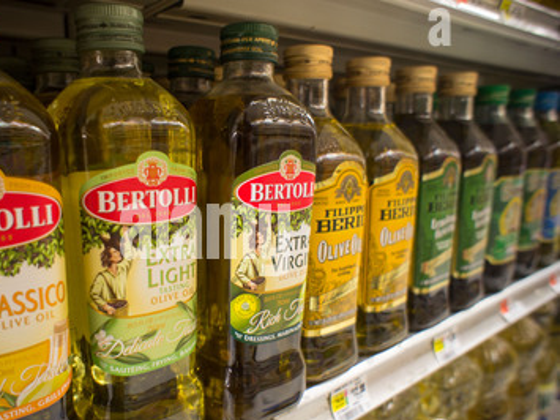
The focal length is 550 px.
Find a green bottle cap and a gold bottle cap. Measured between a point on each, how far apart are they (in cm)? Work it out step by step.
Green bottle cap: at (250, 41), depth ≈ 33.6 cm
Gold bottle cap: at (308, 62), depth ≈ 38.4 cm
Gap across the image ≈ 4.5 cm
Depth gap = 38.4 - 33.6 = 4.8 cm
Straight-line distance = √(gap across the image² + depth gap²) = √(4.5² + 4.8²) = 6.6 cm
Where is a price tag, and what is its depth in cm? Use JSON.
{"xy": [349, 401], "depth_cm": 43.6}
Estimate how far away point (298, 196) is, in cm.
36.3
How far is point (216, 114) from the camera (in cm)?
35.6
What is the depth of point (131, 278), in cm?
32.5
